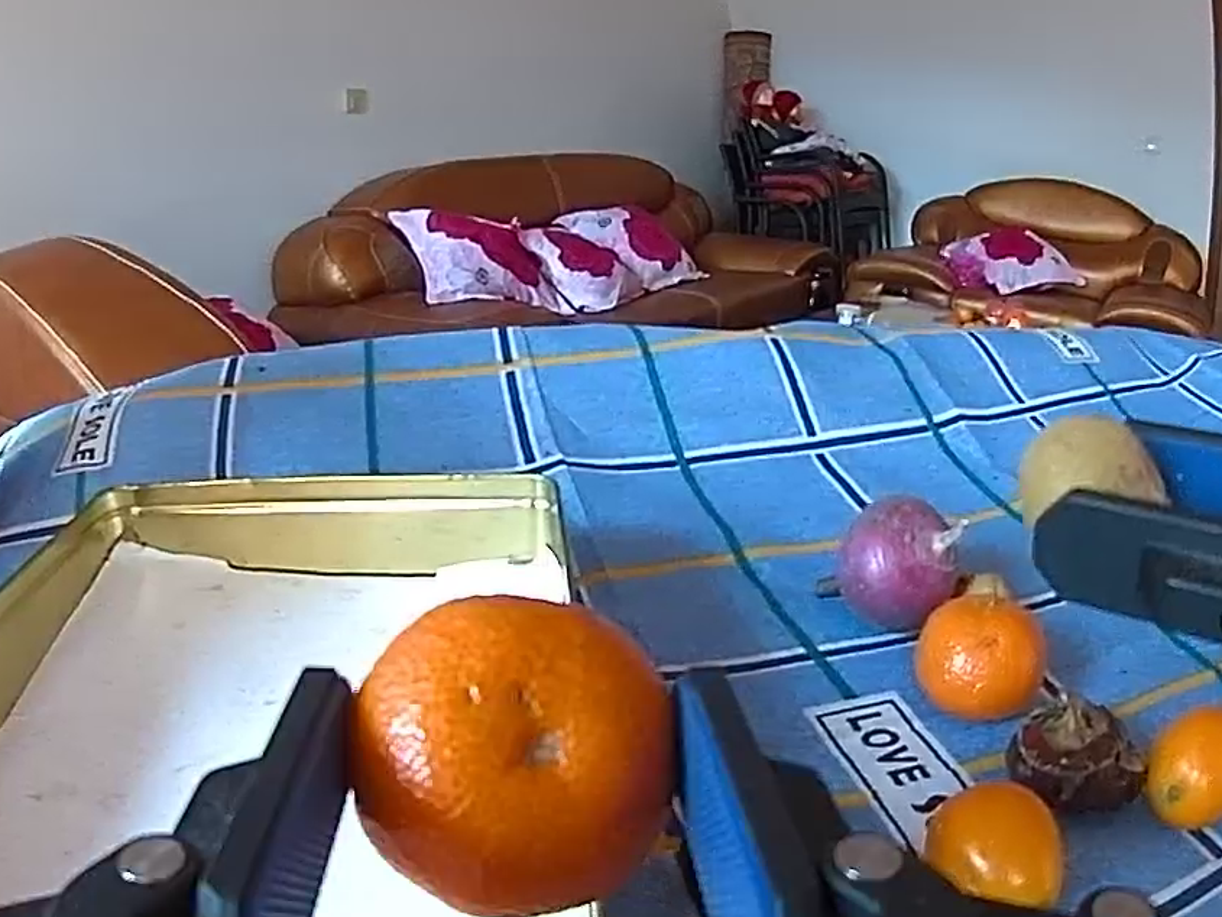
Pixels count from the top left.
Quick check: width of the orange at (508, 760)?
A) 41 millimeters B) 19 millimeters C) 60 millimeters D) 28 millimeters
A) 41 millimeters
